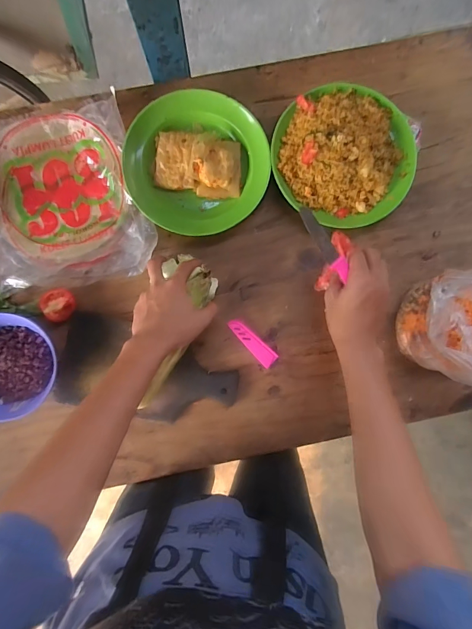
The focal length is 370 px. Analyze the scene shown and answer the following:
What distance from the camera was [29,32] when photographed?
958mm

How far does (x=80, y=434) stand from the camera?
33.5cm

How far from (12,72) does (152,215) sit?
2.444ft

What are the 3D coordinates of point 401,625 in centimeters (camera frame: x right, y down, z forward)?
(12.4, 23.3, 28.0)

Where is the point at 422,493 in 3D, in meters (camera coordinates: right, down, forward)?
(0.184, 0.177, 0.369)

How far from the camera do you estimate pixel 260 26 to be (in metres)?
1.649

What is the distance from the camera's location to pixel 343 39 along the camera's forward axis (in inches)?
67.88

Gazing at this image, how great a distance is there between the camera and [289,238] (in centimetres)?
58.7

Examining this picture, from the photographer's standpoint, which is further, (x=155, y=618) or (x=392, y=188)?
(x=392, y=188)

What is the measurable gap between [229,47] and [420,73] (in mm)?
1222

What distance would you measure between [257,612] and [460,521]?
1.638m

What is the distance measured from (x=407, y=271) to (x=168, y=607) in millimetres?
551

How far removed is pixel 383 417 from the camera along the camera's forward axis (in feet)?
1.321

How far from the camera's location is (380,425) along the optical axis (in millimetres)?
398

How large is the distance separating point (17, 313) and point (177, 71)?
0.447 m

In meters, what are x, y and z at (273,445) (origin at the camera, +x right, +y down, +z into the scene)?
(0.057, 0.199, 0.570)

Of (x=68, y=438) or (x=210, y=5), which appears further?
(x=210, y=5)

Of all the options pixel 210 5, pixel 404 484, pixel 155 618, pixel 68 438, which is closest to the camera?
pixel 155 618

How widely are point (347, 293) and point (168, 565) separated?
1.174ft

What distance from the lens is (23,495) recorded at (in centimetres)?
30.2

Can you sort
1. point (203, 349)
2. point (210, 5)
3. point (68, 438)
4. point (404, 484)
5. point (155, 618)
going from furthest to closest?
point (210, 5) → point (203, 349) → point (404, 484) → point (68, 438) → point (155, 618)

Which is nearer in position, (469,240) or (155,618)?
(155,618)

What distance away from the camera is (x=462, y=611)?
10.61 inches
